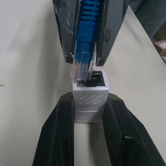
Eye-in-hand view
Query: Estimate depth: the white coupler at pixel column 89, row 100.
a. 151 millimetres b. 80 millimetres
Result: b. 80 millimetres
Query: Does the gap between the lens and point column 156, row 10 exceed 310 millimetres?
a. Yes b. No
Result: a. Yes
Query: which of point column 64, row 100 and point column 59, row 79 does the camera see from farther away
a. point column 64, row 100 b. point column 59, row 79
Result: b. point column 59, row 79
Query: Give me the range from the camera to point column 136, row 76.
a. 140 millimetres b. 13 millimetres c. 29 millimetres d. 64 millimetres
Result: a. 140 millimetres
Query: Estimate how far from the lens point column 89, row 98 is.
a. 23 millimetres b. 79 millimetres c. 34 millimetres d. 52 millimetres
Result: b. 79 millimetres
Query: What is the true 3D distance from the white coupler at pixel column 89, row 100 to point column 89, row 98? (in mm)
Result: 2 millimetres
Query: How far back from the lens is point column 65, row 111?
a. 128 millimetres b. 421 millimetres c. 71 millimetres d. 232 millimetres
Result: c. 71 millimetres
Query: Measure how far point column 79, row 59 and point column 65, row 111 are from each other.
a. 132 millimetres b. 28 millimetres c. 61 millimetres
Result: b. 28 millimetres
